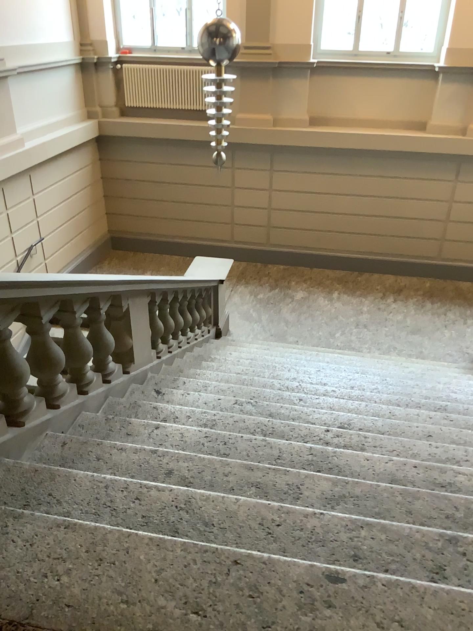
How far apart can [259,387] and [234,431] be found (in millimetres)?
1114

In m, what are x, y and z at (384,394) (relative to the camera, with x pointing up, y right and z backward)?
(-0.66, 1.14, -4.00)

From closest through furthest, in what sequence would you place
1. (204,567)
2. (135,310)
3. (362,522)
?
(204,567) < (362,522) < (135,310)

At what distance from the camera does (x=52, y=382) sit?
2535mm

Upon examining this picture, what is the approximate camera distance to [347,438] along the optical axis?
2.96 metres

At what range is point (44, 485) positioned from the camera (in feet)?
6.60

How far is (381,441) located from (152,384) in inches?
62.7

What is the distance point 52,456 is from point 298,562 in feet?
4.03

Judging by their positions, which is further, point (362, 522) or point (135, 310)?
point (135, 310)

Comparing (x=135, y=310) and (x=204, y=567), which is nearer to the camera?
(x=204, y=567)

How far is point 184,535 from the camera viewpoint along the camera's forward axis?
5.86 feet

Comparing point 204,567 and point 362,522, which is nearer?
point 204,567

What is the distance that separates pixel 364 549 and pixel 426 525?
0.32 meters

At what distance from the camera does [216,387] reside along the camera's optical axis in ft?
12.6

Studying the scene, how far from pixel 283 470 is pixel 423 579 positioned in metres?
0.85

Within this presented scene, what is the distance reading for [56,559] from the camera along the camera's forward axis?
1576 millimetres

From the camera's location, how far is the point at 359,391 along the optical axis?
13.3ft

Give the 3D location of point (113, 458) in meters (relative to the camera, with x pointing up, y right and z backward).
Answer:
(-0.67, -0.54, -2.33)

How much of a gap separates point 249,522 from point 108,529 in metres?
0.51

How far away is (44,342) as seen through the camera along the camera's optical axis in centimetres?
243

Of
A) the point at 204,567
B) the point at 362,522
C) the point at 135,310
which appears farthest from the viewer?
the point at 135,310

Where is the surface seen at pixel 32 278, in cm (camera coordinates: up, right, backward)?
(13, -86, -220)

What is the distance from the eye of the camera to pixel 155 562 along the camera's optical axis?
1569mm
